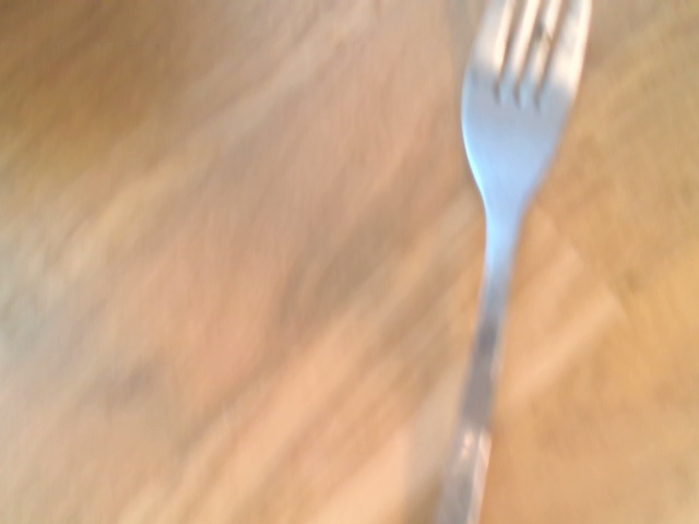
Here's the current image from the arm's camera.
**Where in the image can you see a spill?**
no spill in this image

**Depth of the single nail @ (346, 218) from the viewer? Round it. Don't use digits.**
not in this picture

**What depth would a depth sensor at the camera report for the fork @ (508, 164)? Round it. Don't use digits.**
seven inches

